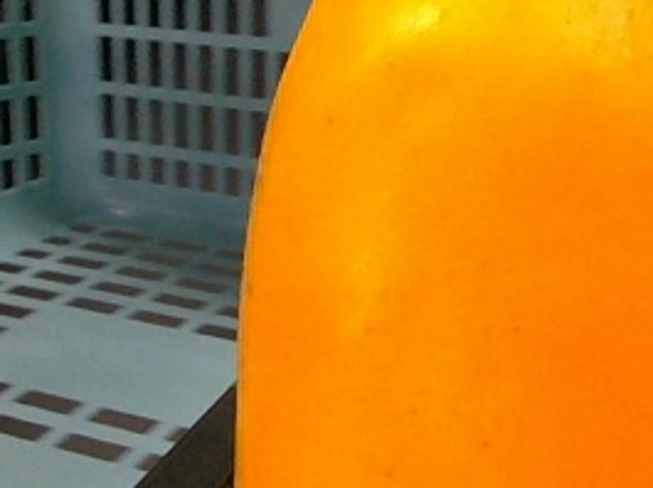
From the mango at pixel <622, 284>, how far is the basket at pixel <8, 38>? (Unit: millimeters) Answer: ~414 mm
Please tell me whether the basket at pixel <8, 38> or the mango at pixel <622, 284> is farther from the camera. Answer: The basket
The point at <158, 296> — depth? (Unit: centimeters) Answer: ~39.3 cm
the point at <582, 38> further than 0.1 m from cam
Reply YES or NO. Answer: NO
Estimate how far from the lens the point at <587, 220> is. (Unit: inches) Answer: ~2.4 in
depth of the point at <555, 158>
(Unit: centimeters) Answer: ~6.1 cm
